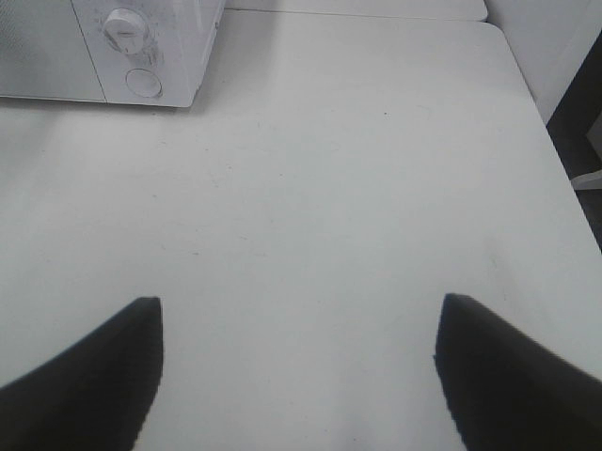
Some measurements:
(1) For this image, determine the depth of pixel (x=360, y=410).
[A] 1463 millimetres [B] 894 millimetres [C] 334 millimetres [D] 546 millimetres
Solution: C
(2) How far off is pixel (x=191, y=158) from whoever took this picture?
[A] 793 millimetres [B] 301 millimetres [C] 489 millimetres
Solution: C
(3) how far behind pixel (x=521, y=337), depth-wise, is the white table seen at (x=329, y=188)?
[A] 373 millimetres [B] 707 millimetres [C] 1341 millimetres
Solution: A
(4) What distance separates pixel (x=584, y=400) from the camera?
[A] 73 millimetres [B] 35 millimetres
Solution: A
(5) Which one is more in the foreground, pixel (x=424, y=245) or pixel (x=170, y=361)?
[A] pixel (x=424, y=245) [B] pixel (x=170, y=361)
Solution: B
